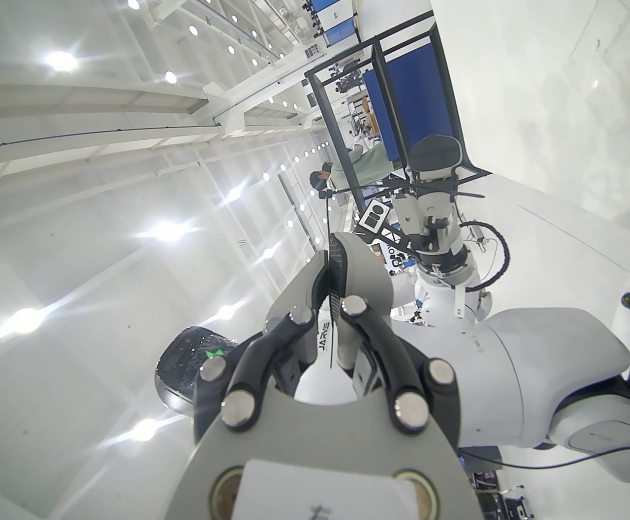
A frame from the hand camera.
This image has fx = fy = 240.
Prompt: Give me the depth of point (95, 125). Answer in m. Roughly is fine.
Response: 2.62 meters.

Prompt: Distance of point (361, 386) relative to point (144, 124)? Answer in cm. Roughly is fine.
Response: 449 centimeters.

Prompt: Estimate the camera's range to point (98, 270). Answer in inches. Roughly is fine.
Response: 95 inches.

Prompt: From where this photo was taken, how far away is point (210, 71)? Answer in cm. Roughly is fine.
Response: 406 centimeters.

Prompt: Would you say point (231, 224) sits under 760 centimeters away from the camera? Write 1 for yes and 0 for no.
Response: 1

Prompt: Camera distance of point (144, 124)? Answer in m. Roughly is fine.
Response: 3.20 meters.

